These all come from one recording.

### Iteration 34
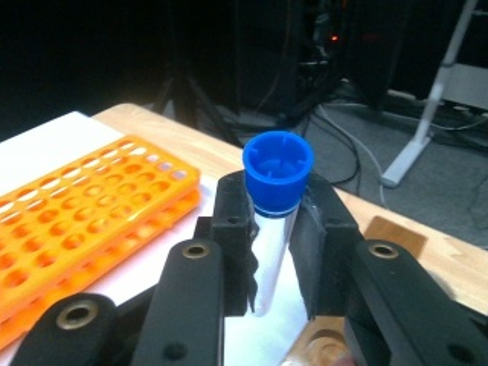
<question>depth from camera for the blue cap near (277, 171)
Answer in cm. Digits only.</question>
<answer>7.3</answer>
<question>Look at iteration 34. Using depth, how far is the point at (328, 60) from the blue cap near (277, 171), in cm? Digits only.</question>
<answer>187.7</answer>

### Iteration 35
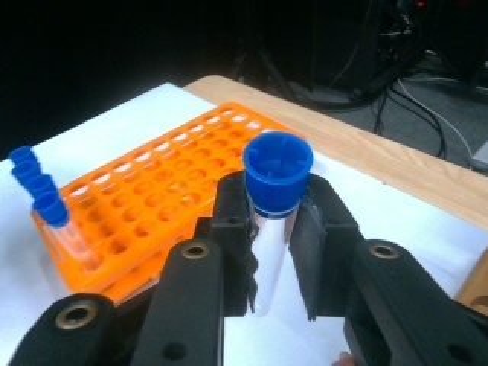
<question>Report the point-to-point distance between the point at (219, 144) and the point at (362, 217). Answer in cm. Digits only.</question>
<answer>15.6</answer>

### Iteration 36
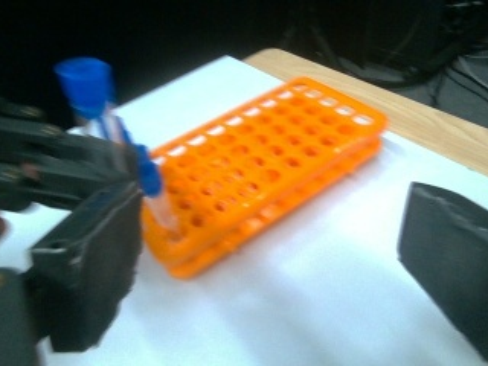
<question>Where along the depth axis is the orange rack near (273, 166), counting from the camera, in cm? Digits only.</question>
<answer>28.5</answer>
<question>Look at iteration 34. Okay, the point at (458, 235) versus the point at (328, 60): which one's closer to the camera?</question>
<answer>point at (458, 235)</answer>
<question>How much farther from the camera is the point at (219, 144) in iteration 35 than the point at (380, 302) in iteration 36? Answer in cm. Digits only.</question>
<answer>9.8</answer>

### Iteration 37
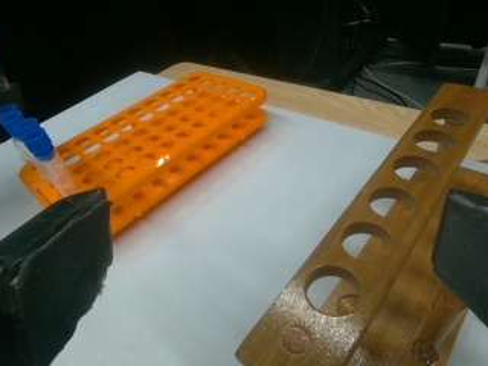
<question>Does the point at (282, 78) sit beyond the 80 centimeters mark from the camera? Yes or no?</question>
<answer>Yes.</answer>
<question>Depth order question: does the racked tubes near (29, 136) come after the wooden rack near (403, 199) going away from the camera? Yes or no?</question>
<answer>Yes.</answer>
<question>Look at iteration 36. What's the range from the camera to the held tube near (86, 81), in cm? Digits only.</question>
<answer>11.9</answer>
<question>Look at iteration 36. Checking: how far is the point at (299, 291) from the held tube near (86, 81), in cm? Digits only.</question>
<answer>20.7</answer>
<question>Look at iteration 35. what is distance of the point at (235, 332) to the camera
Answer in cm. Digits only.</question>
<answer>24.2</answer>
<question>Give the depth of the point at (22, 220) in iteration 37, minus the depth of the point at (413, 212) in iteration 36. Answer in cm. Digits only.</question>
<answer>24.8</answer>
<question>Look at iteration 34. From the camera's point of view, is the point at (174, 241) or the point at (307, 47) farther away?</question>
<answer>point at (307, 47)</answer>
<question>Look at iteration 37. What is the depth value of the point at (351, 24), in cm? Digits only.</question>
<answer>160.4</answer>
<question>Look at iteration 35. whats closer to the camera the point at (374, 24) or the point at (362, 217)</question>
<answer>point at (362, 217)</answer>
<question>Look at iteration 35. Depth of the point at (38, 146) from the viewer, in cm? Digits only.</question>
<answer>45.8</answer>
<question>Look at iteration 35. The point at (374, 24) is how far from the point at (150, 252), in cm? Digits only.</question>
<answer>141.7</answer>
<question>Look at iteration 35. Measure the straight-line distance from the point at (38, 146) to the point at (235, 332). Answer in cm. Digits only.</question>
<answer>39.0</answer>
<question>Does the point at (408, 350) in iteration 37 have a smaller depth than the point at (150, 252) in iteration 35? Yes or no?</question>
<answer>Yes.</answer>
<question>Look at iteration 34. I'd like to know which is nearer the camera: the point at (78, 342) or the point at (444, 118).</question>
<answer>point at (78, 342)</answer>
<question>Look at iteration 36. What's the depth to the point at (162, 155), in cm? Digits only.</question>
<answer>31.7</answer>
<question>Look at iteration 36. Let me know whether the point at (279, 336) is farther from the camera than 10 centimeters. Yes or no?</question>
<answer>Yes.</answer>
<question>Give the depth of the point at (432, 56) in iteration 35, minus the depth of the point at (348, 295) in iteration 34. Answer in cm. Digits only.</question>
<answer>182.6</answer>
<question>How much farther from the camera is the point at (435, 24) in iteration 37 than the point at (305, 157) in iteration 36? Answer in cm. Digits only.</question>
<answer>108.6</answer>
